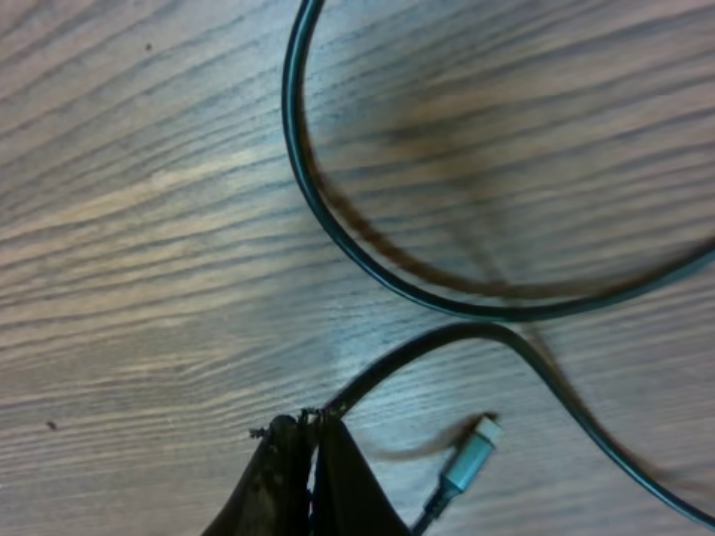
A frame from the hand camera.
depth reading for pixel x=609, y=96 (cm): 14.1
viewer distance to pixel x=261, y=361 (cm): 18.6
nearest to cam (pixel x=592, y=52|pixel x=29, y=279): pixel x=592, y=52
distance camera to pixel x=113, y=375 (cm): 19.4
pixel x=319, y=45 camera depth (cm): 13.9
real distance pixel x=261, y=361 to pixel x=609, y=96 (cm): 14.5
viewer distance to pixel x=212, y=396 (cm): 19.5
